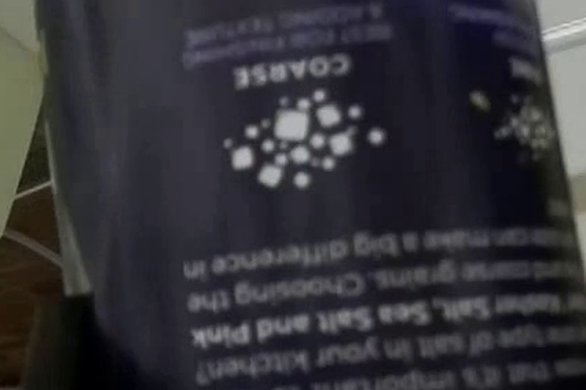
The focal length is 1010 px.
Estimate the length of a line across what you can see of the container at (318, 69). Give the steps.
Actual size ≈ 7.1 cm
Edge pixels: (58, 209), (554, 116)
Size in pixels = √((554 - 58)² + (209 - 116)²) = 505 px
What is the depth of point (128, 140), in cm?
13.5
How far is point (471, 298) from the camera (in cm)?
12.3
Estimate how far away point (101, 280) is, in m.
0.140
